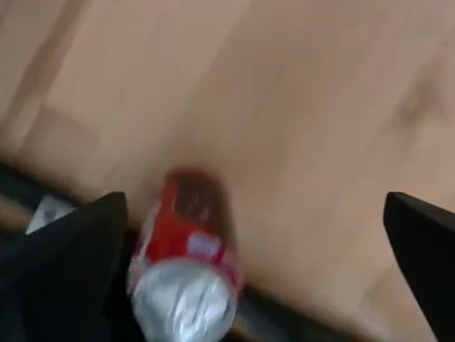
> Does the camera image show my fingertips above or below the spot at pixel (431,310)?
above
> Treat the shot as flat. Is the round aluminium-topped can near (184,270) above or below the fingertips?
below
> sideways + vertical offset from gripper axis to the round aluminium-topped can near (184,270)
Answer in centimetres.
2.7 cm to the left, 6.4 cm down
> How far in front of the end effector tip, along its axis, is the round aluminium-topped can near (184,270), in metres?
0.049 m
